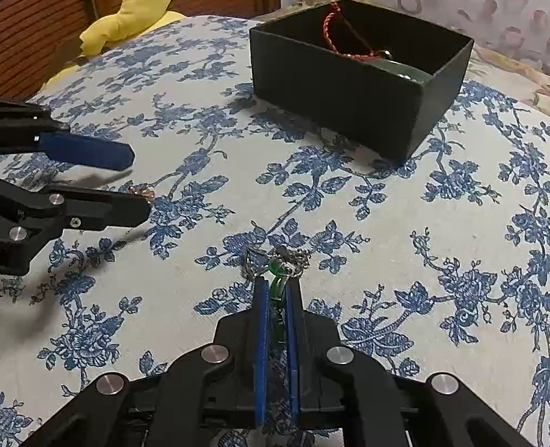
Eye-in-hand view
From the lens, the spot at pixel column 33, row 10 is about 538 millimeters away.
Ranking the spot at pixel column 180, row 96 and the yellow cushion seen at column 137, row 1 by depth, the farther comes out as the yellow cushion seen at column 137, row 1.
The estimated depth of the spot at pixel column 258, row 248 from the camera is 161 millimeters.
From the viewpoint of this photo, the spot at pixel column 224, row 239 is 165 millimeters away.
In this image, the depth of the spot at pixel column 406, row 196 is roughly 177 millimeters.
